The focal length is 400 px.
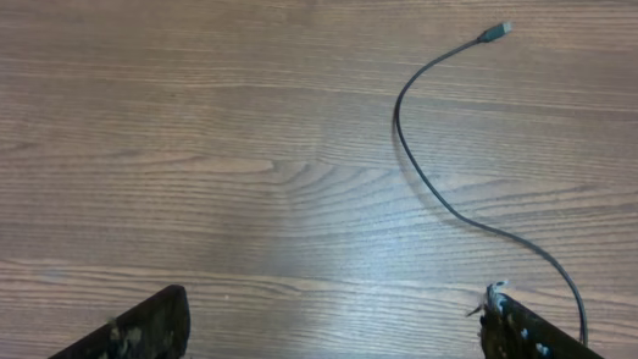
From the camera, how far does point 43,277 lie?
411mm

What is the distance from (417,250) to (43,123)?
43.1cm

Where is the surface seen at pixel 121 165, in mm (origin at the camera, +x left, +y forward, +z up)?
(212, 438, 15)

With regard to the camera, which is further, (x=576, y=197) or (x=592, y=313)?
(x=576, y=197)

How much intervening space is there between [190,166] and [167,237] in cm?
7.8

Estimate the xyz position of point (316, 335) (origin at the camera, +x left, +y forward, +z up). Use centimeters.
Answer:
(0.2, 40.5, -15.7)

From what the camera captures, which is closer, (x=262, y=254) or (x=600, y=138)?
(x=262, y=254)

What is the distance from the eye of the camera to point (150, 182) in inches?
17.09

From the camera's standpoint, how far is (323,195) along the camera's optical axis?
435 millimetres

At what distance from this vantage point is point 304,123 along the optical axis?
453 millimetres

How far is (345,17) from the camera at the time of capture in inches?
19.07

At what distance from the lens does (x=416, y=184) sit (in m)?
0.44

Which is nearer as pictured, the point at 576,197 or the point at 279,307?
the point at 279,307

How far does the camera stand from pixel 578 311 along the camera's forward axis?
0.41m

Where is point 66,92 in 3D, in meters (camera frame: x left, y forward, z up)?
(0.282, 0.455, 0.098)

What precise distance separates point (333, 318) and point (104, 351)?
14.37 inches

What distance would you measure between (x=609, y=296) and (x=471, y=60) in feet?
1.02

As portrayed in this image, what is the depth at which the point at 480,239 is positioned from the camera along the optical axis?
42.9 cm

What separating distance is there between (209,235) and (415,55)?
0.32 meters

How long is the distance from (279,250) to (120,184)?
0.18 meters

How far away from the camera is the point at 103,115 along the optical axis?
44.9 centimetres
